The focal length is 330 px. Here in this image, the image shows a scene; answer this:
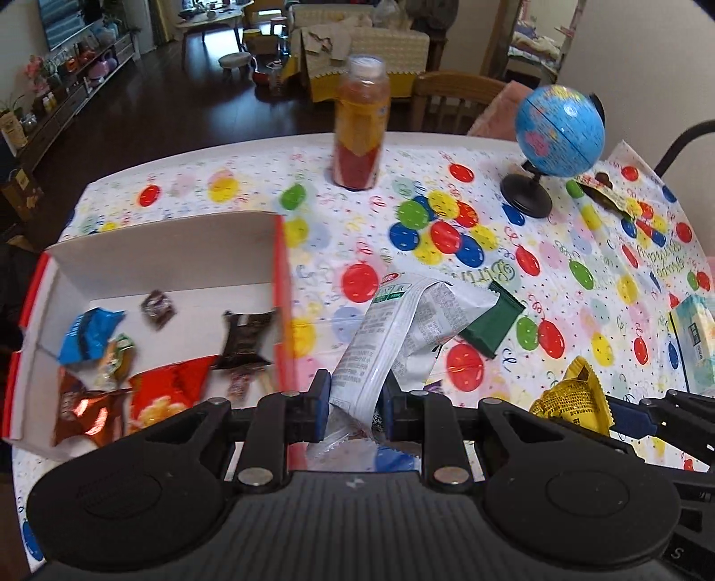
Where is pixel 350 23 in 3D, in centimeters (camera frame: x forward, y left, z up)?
(144.1, 1.8, 157.6)

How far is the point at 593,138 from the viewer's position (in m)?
0.31

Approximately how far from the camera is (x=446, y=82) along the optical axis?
2.256 feet

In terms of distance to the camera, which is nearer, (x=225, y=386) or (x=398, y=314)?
(x=398, y=314)

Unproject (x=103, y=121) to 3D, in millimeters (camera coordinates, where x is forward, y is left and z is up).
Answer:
(1844, 2013, 1417)

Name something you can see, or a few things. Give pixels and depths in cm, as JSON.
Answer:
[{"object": "red box", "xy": [279, 286], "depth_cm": 24.3}, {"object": "silver packet", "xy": [393, 322], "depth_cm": 15.0}, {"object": "shared balloon tablecloth", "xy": [558, 277], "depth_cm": 39.8}]

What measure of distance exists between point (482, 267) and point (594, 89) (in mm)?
899

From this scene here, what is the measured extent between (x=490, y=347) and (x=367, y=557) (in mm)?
326

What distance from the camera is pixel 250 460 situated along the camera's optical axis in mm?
65

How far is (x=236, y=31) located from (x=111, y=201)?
2.99 metres

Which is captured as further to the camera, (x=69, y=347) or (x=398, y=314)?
(x=69, y=347)

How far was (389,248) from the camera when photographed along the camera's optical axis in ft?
1.31

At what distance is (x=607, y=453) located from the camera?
53mm

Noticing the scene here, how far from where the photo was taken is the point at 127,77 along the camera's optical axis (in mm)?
2331

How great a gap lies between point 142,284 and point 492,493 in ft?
1.26

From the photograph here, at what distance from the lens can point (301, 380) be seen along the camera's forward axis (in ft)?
1.02

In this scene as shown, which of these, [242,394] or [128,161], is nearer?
[242,394]

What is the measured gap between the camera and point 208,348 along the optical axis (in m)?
0.32
